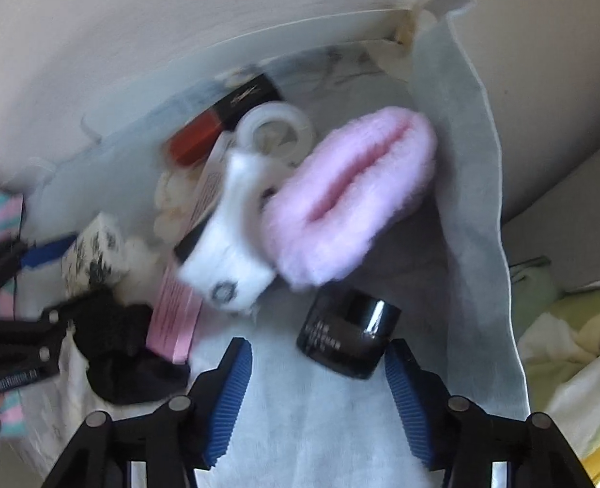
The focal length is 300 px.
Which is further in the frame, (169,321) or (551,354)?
(551,354)

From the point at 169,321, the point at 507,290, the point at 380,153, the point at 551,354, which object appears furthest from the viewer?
the point at 551,354

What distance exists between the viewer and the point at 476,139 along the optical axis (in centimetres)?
7.7

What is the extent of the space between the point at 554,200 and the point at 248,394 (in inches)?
14.40

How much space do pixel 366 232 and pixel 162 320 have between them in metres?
0.113

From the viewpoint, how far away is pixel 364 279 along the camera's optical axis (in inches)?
5.16

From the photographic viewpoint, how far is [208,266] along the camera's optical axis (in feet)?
0.380

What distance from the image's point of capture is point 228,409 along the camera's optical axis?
0.079 metres

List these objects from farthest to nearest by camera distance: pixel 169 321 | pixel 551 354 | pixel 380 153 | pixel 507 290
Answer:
pixel 551 354
pixel 169 321
pixel 380 153
pixel 507 290

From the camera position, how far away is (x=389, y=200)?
0.301 ft

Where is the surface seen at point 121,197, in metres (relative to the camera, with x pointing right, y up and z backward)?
(-0.133, 0.037, -0.190)

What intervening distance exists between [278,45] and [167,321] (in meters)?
0.170

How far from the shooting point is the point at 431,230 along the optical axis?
127 mm

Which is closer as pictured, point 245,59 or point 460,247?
point 460,247

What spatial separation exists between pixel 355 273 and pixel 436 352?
52 millimetres

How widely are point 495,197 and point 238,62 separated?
0.168 meters

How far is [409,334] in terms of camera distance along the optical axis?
0.120 meters

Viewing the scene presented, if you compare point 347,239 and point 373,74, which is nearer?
point 347,239

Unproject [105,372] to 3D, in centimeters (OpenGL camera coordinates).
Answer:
(-10.5, -6.6, -12.1)

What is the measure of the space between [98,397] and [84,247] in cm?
10.0

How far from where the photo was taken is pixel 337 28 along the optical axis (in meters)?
0.138

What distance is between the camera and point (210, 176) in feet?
0.492

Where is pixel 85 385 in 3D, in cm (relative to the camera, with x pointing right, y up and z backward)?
(-16.9, -10.4, -16.6)
